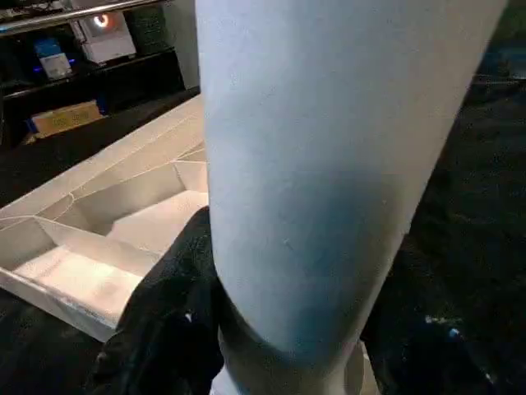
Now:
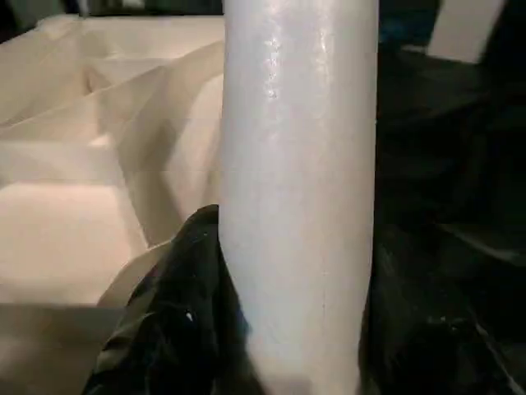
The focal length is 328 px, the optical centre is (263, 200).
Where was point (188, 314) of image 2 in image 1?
on the gripper
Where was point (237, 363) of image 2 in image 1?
moved
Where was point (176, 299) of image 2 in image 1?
on the gripper
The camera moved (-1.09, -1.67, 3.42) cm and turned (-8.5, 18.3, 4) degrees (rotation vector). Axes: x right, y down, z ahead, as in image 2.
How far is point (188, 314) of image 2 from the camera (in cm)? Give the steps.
In image 1: it moves with the camera, so can't triangulate
Estimated depth ~ 6.2 cm
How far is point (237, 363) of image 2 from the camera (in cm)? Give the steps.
In image 1: it moved, so can't triangulate
Estimated depth ~ 7.7 cm
